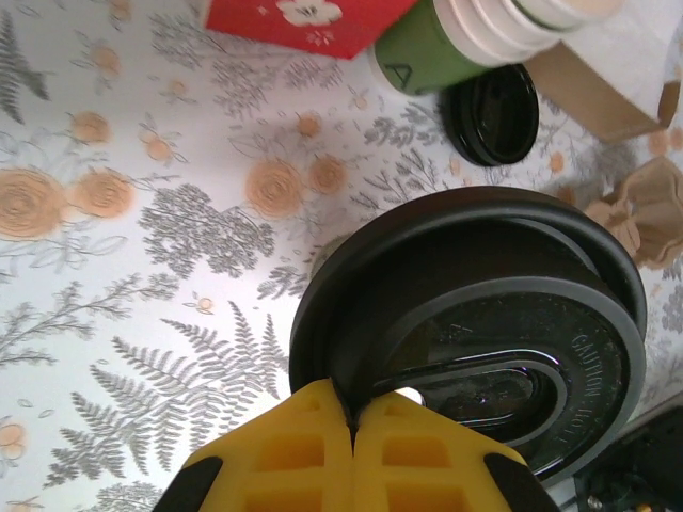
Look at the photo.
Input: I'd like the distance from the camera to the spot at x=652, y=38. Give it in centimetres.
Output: 40.7
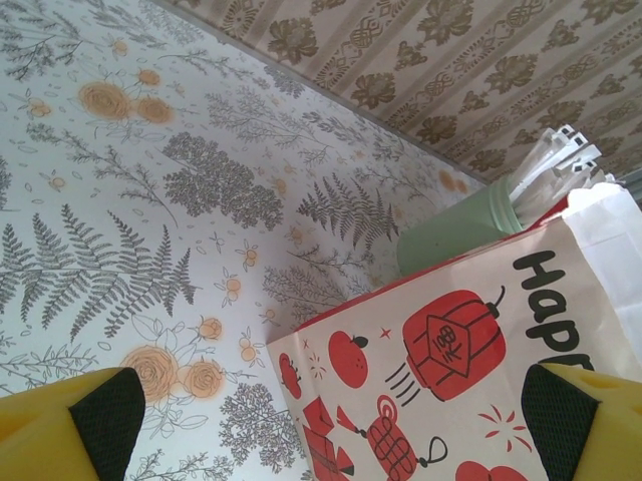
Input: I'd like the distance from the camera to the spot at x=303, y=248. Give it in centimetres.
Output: 41.3
